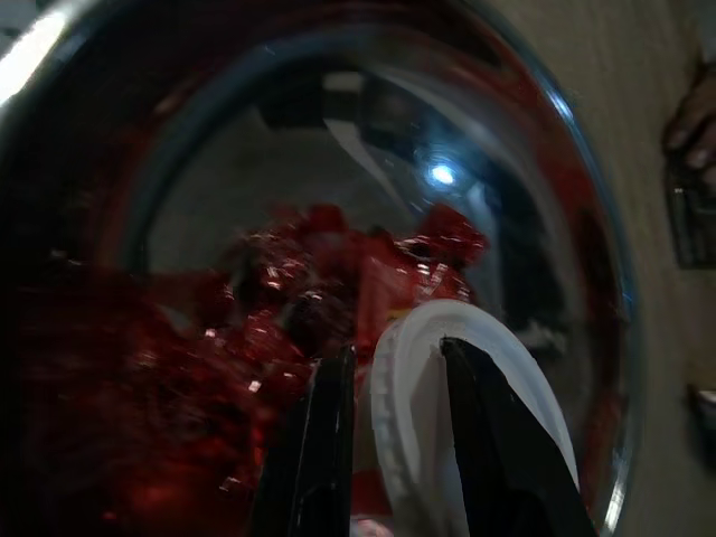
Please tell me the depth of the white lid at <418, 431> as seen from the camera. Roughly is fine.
About 9 cm from the camera.
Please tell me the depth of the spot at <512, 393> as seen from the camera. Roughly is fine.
About 9 cm from the camera.
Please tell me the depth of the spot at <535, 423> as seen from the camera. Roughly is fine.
About 8 cm from the camera.
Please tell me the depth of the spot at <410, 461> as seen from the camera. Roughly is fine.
About 9 cm from the camera.
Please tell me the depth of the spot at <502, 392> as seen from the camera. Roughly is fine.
About 9 cm from the camera.
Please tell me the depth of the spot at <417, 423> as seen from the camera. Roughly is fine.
About 9 cm from the camera.
